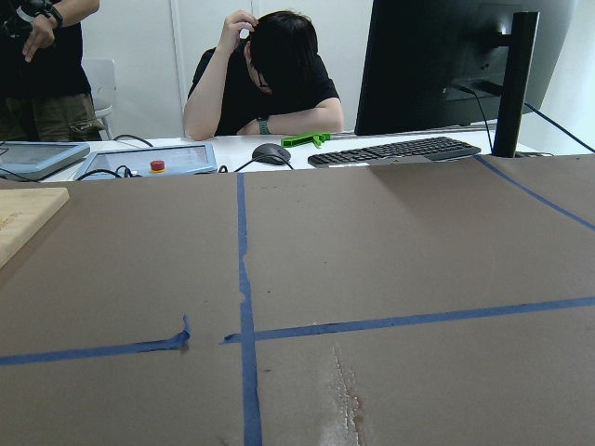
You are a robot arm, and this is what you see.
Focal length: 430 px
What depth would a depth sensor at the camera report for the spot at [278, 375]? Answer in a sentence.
The scene depth at the spot at [278, 375] is 29.1 centimetres.

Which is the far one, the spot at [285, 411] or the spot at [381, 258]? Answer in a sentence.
For the spot at [285, 411] versus the spot at [381, 258], the deeper object is the spot at [381, 258].

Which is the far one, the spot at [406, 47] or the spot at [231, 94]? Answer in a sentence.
Looking at the spot at [406, 47] and the spot at [231, 94], the one further back is the spot at [231, 94].

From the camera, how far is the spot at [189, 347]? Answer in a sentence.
From the viewpoint of this photo, the spot at [189, 347] is 31.8 centimetres away.

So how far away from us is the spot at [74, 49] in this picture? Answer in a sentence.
Measured from the camera, the spot at [74, 49] is 155.6 centimetres away.

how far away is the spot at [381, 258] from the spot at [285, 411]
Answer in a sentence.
In the real scene, the spot at [285, 411] and the spot at [381, 258] are separated by 20.9 centimetres, point to point.

